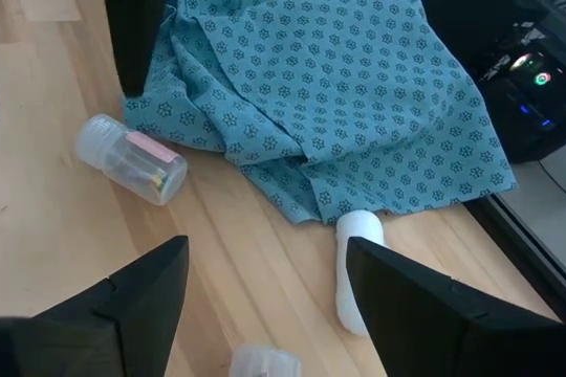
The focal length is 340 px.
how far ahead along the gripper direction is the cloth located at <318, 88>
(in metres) 0.182 metres
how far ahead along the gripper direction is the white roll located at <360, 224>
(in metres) 0.105 metres
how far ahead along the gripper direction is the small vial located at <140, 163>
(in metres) 0.094 metres
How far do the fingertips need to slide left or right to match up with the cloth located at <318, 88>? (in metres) right: 0.049 metres
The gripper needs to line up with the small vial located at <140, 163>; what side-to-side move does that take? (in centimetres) left: 6.9 centimetres
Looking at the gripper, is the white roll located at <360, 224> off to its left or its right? right
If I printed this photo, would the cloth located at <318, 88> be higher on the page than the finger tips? yes
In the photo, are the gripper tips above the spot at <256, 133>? no
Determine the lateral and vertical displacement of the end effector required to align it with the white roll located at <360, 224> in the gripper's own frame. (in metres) right: 0.067 metres, then down: 0.043 metres
